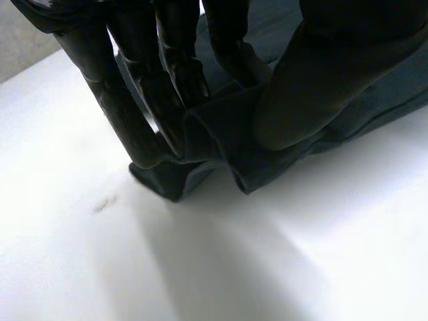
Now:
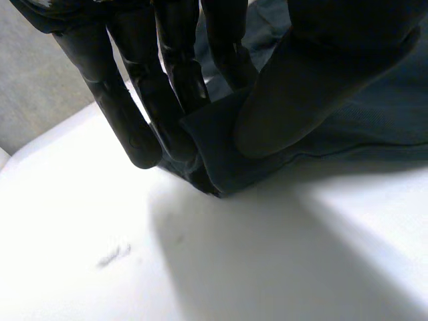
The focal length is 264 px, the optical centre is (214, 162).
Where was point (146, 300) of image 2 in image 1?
[135, 225]
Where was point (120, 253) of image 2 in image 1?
[109, 202]
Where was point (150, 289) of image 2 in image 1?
[137, 219]
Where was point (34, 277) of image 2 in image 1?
[40, 225]
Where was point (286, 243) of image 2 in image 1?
[214, 186]
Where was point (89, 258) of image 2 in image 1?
[85, 208]
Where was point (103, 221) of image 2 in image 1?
[88, 182]
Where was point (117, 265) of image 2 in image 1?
[109, 209]
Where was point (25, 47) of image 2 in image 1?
out of view
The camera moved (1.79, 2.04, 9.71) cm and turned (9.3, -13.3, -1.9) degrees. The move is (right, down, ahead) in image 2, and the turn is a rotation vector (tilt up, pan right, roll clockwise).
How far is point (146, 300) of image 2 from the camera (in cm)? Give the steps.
Same point in image 1: (135, 225)
Lens distortion: small
Corrected for the turn = (135, 225) rotated by (-9.3, 13.3, 1.9) degrees = (194, 267)
Shift in x = 194 − 146 = 48 px
Pixels from centre = 194 − 214 = -20 px
Depth = (focal length × move right − pixels from centre × move ahead) ÷ shift = (264 × 1.79 − (-20) × 9.71) ÷ 48 = (472.56 − (-194.2)) ÷ 48 = 666.76 ÷ 48 = 13.9 cm
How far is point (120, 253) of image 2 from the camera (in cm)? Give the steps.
Same point in image 1: (109, 202)
Lens distortion: small
Corrected for the turn = (109, 202) rotated by (-9.3, 13.3, 1.9) degrees = (171, 241)
Shift in x = 171 − 120 = 51 px
Pixels from centre = 171 − 214 = -43 px
Depth = (focal length × move right − pixels from centre × move ahead) ÷ shift = (264 × 1.79 − (-43) × 9.71) ÷ 51 = (472.56 − (-417.53)) ÷ 51 = 890.09 ÷ 51 = 17.5 cm
